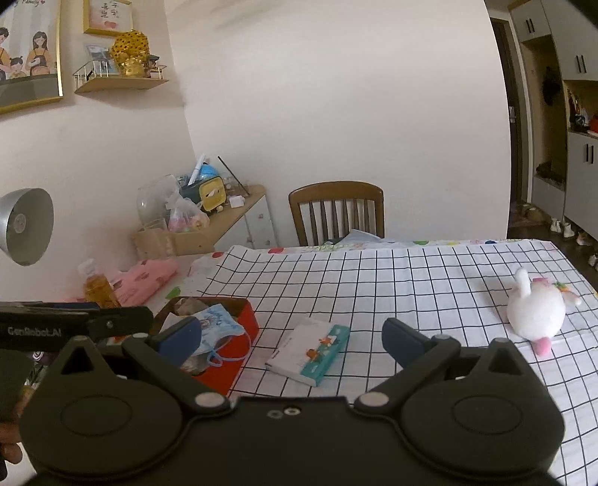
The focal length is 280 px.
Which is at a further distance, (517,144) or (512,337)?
(517,144)

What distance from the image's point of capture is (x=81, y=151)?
68.6 centimetres

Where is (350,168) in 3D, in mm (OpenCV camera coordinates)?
(267, -404, 1241)

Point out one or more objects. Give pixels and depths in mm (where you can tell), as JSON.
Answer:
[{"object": "light blue drawstring pouch", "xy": [217, 325], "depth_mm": 394}, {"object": "red tin box", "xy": [239, 351], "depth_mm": 414}, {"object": "white plush rabbit", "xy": [535, 310]}, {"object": "wooden chair", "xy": [336, 209], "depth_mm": 1306}, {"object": "amber liquid bottle", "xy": [99, 288], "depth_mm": 478}]

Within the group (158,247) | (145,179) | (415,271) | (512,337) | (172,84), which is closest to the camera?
(512,337)

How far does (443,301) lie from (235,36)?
54.69 inches

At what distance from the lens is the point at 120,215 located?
875 mm

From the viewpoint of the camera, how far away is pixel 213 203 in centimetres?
115.2

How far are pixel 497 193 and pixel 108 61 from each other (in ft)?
5.86

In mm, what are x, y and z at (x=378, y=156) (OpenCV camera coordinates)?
(395, -451, 1184)

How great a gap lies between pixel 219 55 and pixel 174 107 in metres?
0.35

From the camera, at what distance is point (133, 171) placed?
3.075 feet

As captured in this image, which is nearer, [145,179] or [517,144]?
[145,179]

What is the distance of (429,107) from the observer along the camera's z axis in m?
1.01

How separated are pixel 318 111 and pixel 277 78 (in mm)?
256

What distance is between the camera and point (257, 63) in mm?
1079

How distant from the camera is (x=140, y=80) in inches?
32.01

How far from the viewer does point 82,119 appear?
0.67m
